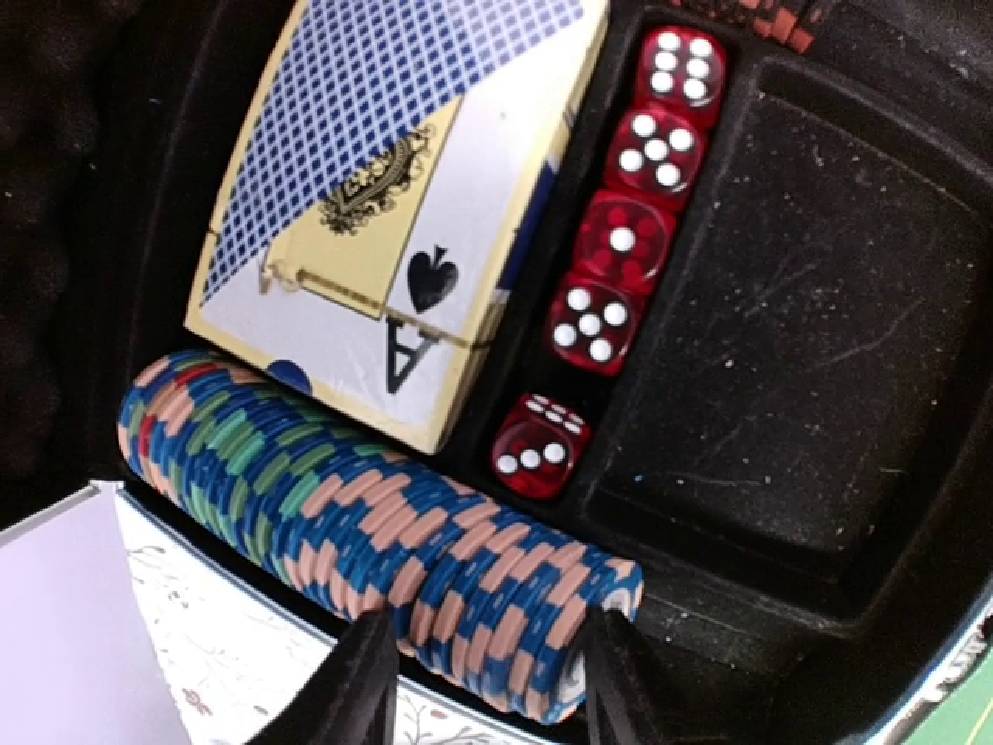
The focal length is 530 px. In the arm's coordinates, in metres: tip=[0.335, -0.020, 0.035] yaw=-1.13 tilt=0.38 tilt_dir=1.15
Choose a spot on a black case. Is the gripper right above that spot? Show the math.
Black case: at (787, 464)
Spot straight below the gripper: (494, 633)
Gap right in the picture: about 0.059 m
Gap up in the picture: about 0.029 m
Picture right, in the arm's axes = (cos(yaw), sin(yaw)) = (cos(-1.13), sin(-1.13)) = (0.427, -0.904)
Picture up, in the arm's axes = (-sin(yaw), cos(yaw)) = (0.904, 0.427)
Move = gap right * picture right + gap up * picture up = 0.059 * (0.427, -0.904) + 0.029 * (0.904, 0.427) = (0.051, -0.041) m
New position = tip + move = (0.335, -0.020) + (0.051, -0.041) = (0.386, -0.061) m
Length of the move = sqrt(0.051^2 + (-0.041)^2) = 0.065 m
Lined up (within 0.02 m)? 0.065 >= 0.02, so no
